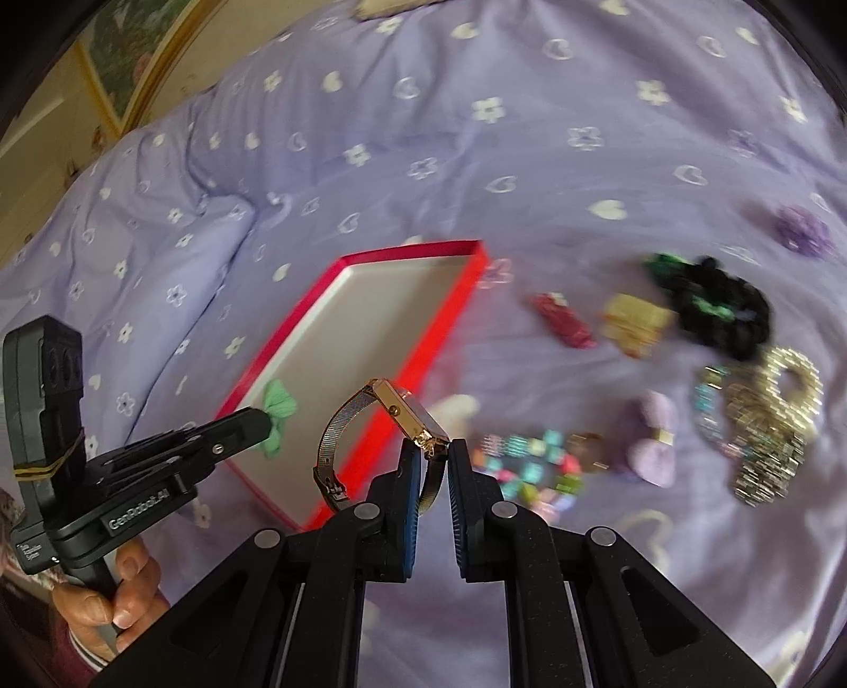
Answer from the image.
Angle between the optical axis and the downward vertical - 46°
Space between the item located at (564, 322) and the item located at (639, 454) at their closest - 0.055 metres
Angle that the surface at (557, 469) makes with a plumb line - 84°
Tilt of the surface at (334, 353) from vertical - 86°
